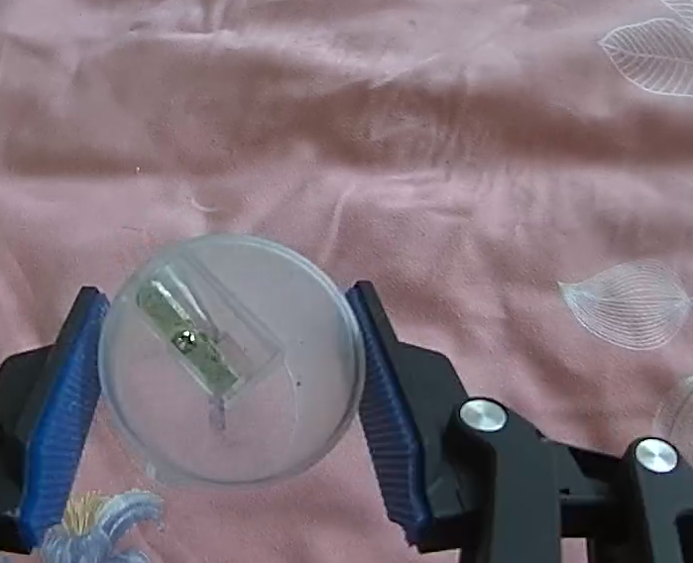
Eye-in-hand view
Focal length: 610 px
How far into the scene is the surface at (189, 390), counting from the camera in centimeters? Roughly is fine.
10 cm
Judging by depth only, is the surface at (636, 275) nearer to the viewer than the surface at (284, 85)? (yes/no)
yes
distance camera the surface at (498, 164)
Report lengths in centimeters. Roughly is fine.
30 cm
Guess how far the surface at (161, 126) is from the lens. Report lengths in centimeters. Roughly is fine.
33 cm
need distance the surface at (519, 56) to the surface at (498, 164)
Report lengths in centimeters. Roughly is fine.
6 cm
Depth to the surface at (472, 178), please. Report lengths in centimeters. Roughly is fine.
30 cm
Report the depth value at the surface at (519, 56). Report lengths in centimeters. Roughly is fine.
31 cm
